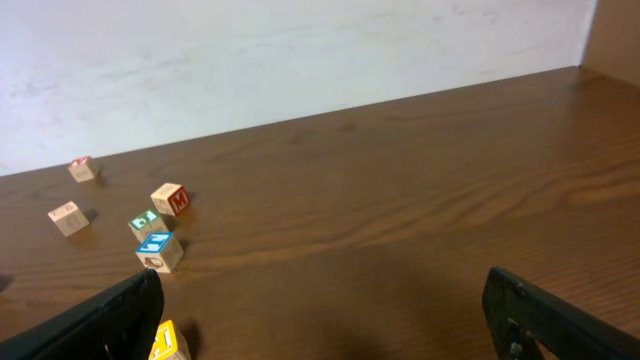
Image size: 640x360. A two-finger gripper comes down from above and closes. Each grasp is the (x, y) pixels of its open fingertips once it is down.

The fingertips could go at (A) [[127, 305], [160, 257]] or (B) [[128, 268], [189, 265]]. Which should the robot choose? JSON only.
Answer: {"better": "B", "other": "finger_hits_object"}

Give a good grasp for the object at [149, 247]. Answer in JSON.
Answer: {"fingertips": [[129, 270], [197, 241]]}

